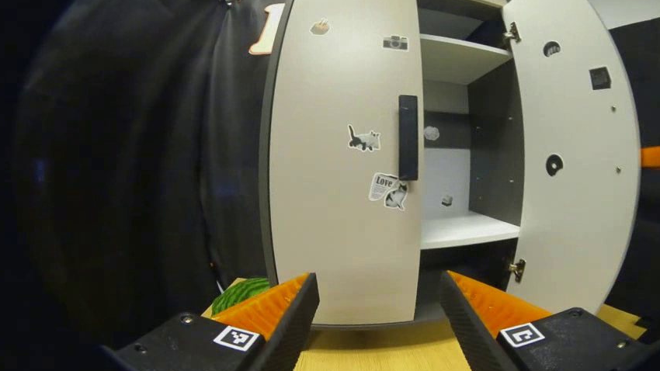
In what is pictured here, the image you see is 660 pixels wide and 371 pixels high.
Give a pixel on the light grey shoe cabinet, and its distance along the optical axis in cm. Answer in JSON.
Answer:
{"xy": [346, 140], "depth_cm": 37.6}

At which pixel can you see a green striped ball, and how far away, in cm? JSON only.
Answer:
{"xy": [241, 292], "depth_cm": 58.7}

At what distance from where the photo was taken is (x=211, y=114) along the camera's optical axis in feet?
2.666

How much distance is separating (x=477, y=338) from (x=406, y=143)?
12.29 inches

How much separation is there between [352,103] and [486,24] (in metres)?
0.501

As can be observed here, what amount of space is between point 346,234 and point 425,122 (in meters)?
0.464

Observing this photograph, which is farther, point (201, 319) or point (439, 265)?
point (439, 265)

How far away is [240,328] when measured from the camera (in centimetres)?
8.5

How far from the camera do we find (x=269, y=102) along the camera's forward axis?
0.373 metres

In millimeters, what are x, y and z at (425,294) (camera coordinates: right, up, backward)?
(218, -309, -520)

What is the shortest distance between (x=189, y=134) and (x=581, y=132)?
1033mm

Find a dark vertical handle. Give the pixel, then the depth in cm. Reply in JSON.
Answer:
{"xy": [408, 137], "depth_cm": 33.9}

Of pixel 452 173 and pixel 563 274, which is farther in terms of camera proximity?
pixel 452 173

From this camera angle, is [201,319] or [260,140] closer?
[201,319]

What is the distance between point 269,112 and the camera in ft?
1.230

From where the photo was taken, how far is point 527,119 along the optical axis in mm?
358

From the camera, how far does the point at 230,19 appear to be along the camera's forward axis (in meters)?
0.781

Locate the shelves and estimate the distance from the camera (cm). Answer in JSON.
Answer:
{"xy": [467, 229], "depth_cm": 46.5}

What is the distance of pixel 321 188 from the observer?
38.7 cm

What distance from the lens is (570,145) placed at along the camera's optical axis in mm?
248

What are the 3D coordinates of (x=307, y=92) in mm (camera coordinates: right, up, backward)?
(-41, 166, -371)
